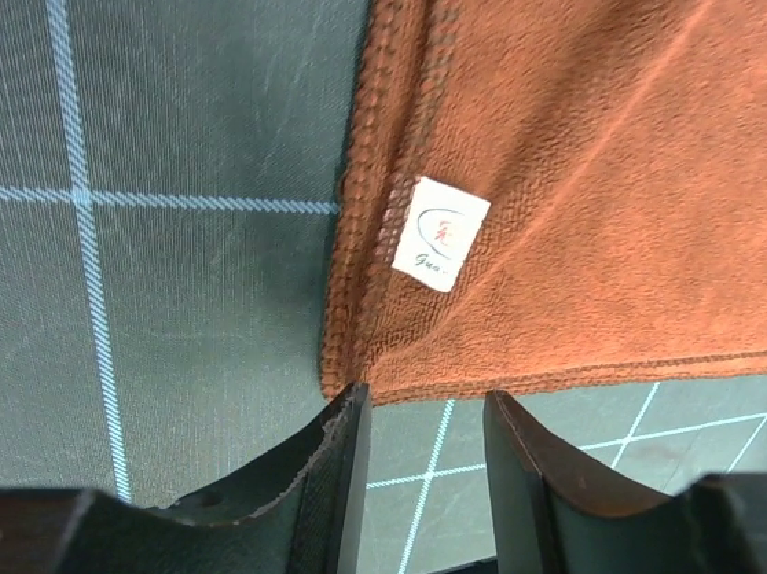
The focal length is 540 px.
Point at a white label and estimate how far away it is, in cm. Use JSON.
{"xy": [444, 219], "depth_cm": 13.3}
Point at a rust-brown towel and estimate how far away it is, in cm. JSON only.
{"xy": [671, 154], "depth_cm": 15.8}
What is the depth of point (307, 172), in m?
0.128
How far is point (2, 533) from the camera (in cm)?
3.2
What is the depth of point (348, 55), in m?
0.117
